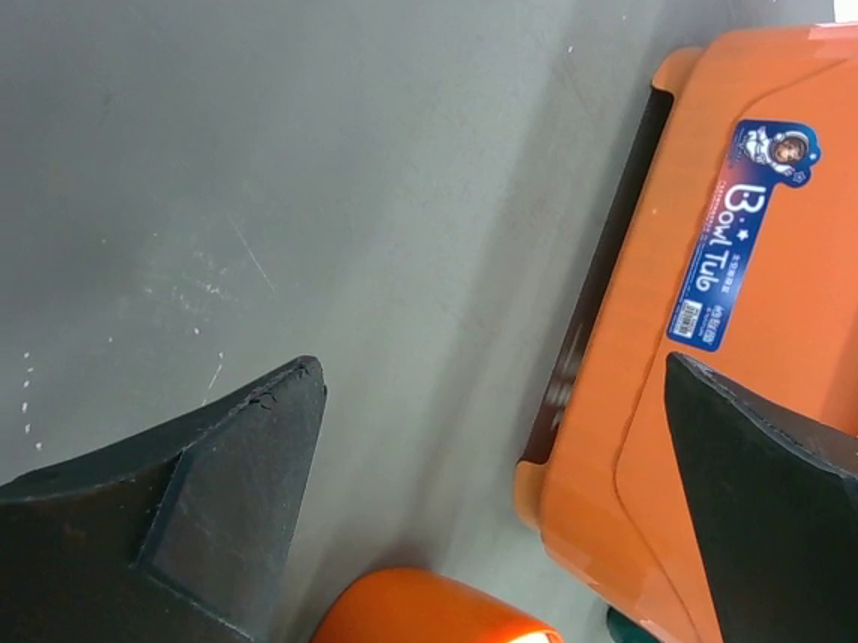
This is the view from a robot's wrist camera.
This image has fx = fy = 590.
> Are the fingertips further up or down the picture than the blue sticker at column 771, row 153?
down
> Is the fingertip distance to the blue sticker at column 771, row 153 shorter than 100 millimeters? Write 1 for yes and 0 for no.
0
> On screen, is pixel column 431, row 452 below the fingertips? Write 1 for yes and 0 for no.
1
